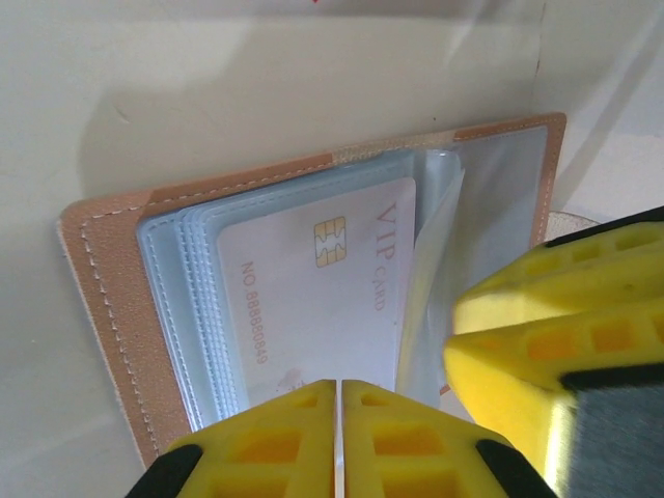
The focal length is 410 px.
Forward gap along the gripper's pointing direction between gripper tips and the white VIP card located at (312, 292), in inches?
0.5 in
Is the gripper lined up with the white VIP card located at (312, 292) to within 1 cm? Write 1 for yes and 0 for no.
0
